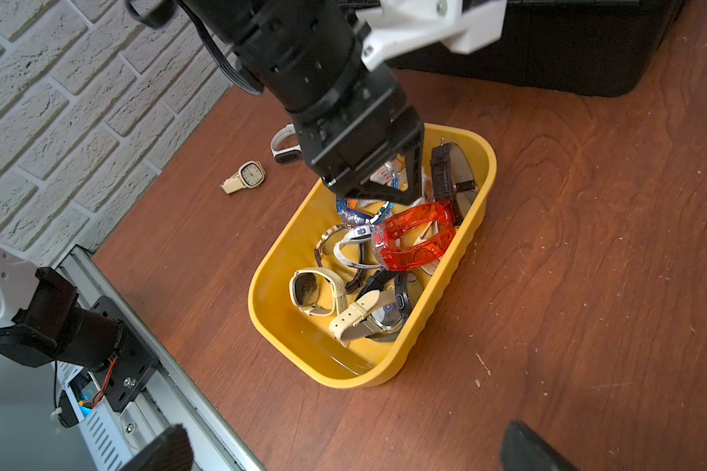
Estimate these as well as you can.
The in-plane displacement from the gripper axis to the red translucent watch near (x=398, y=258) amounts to 4.0 centimetres right and 3.1 centimetres down.
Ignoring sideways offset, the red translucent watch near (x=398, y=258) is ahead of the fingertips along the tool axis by 18.6 centimetres.
